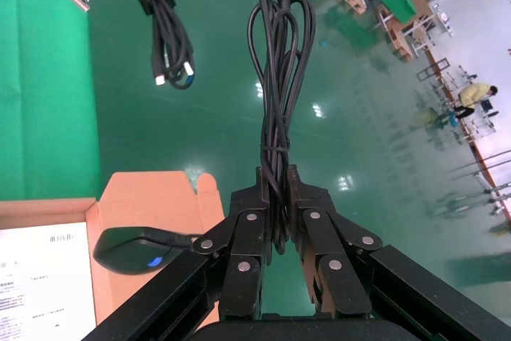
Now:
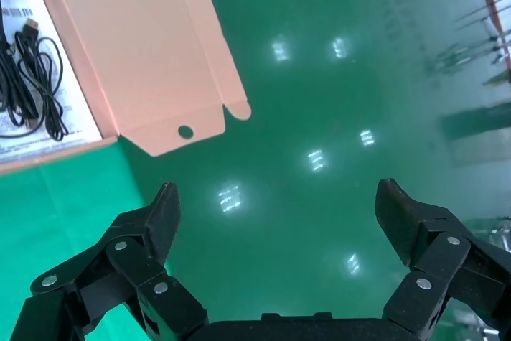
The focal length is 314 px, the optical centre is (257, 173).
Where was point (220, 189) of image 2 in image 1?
out of view
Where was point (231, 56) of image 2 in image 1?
hidden
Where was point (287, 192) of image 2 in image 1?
out of view
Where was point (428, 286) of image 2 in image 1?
on the gripper
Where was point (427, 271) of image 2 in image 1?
on the gripper
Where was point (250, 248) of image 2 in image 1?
out of view
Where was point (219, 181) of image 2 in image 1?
out of view
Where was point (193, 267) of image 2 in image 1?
out of view
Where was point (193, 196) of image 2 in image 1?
out of view
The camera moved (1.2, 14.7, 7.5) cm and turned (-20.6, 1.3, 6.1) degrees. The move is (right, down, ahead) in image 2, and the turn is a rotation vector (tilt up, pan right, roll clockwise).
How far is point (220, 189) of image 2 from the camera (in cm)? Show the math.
Same point in image 1: out of view, so can't triangulate
Depth by eye ≈ 54.7 cm
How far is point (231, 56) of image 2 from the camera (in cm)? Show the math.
Same point in image 1: hidden, so can't triangulate
Depth by eye ≈ 55.6 cm
